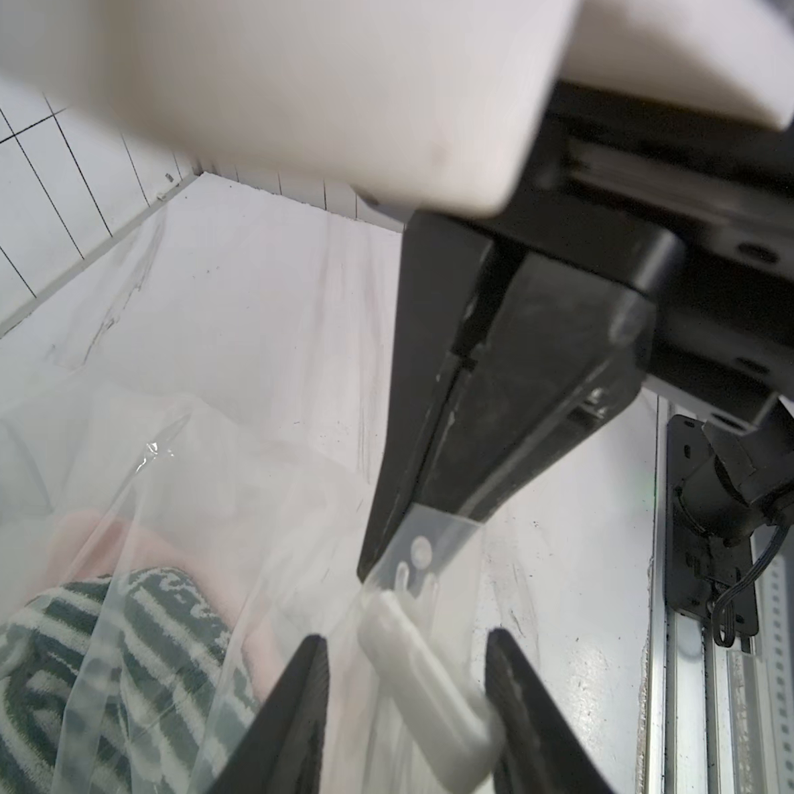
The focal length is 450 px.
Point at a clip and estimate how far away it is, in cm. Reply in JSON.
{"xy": [419, 679], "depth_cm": 8.3}
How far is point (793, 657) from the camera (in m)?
0.359
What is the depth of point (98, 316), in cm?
50.5
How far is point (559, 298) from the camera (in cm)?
7.4
